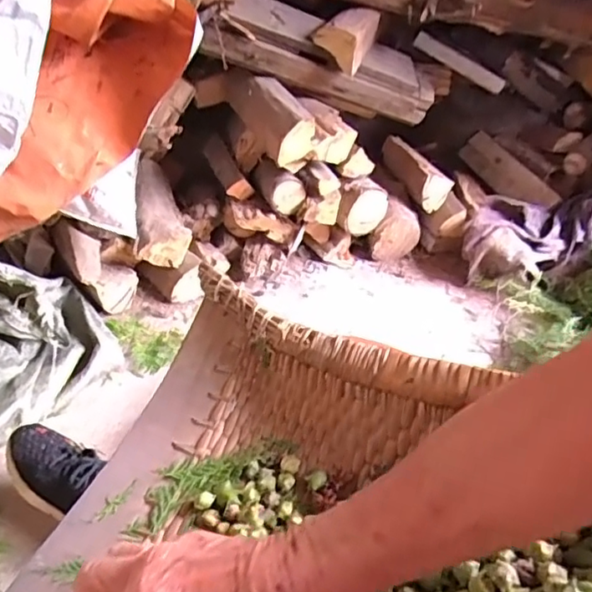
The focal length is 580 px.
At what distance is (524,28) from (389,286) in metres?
0.635

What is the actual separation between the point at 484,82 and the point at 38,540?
130.7 centimetres

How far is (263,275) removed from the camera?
1.139 meters

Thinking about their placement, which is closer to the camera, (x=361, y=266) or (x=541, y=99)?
(x=361, y=266)

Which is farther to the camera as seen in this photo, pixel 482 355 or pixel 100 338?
pixel 482 355

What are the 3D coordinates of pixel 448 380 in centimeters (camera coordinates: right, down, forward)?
(10.4, 5.7, 39.7)

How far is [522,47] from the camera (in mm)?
1407

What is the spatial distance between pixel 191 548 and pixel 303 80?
3.215 feet

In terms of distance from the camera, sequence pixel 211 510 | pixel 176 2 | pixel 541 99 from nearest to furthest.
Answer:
pixel 211 510 < pixel 176 2 < pixel 541 99

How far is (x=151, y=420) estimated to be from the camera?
0.465 meters

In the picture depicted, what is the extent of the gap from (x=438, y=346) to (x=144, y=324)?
21.28 inches

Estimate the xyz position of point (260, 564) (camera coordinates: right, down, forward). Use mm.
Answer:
(-17, 132, 286)

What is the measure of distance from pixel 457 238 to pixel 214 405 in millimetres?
906

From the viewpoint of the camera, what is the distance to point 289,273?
1.182 metres

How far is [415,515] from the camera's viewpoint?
0.908 feet

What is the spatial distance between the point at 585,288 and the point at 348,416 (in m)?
0.894

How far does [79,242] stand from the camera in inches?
40.00

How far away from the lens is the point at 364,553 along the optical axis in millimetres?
278

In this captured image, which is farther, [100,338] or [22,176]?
[100,338]

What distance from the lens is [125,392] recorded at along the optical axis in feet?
3.024

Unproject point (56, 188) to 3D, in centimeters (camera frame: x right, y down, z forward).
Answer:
(-36.1, -16.2, 87.6)

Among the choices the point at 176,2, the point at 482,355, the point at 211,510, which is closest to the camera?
the point at 211,510

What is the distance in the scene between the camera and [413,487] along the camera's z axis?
0.280 meters
